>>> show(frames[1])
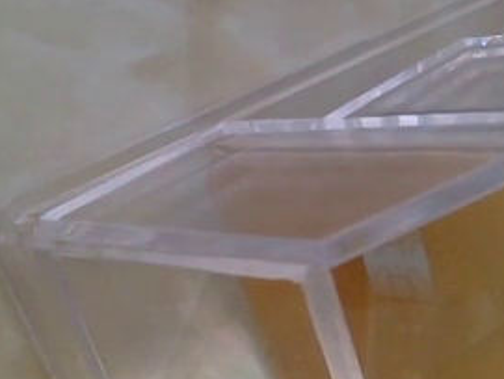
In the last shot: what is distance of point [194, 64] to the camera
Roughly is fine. Around 10 cm.
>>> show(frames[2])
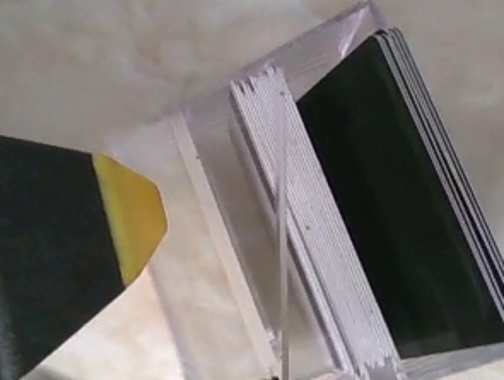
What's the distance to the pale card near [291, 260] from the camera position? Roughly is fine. Around 19 cm.
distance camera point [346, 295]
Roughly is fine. Around 18 cm.
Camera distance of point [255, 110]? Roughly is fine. Around 19 cm.
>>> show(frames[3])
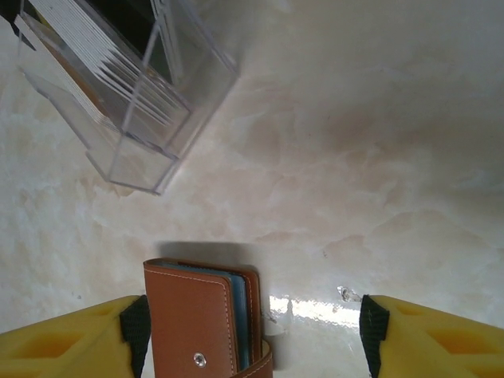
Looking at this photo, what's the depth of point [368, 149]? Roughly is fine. Around 14 cm.
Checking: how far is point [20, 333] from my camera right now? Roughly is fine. Around 7 cm.
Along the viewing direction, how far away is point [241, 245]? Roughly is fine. Around 18 cm.
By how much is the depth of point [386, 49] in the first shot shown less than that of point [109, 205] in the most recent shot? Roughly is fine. 12 cm.
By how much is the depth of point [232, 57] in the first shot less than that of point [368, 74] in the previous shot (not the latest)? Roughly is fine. 7 cm.
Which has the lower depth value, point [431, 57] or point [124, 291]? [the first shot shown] Point [124, 291].
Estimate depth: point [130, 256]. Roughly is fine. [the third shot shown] Around 23 cm.
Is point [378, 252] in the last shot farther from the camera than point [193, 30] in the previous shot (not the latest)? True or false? False.
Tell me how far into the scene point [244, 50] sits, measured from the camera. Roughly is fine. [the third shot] Around 17 cm.
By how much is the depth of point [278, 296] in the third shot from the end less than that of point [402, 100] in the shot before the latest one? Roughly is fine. 6 cm.
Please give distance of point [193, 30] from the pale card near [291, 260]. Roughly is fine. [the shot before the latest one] Around 12 cm.
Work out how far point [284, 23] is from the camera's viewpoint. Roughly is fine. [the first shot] Around 11 cm.
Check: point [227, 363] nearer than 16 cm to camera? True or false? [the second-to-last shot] False.
